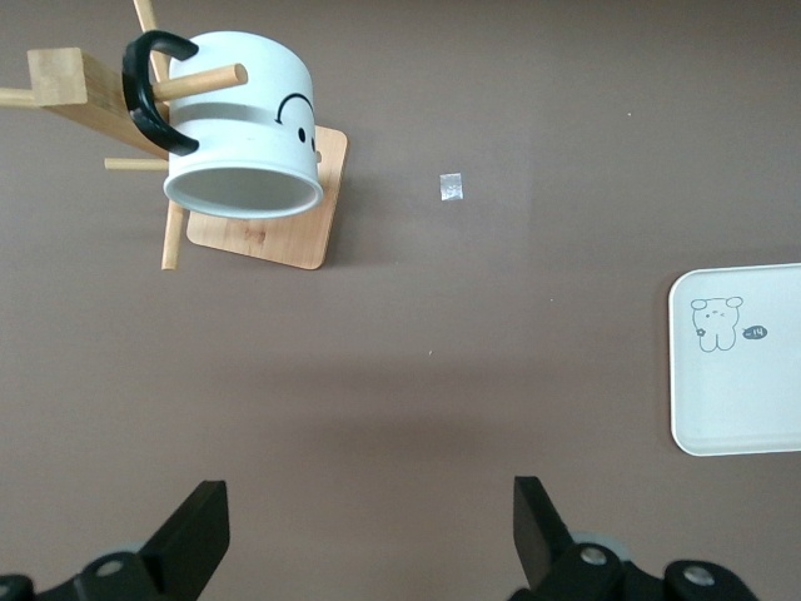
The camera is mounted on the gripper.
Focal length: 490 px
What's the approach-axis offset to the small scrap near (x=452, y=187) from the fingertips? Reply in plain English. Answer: 41.0 cm forward.
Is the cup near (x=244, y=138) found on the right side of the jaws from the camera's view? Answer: no
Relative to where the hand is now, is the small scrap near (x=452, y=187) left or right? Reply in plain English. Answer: Right, no doubt.
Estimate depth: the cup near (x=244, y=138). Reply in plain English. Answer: Depth: 26.9 cm.
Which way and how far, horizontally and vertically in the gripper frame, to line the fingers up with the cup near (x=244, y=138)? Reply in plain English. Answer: Move 7.9 cm left and 14.6 cm up.
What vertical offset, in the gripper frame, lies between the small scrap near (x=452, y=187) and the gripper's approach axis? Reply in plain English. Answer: You need 16.4 cm up.
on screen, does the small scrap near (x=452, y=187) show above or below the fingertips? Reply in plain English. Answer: The small scrap near (x=452, y=187) appears above the fingertips in the frame.
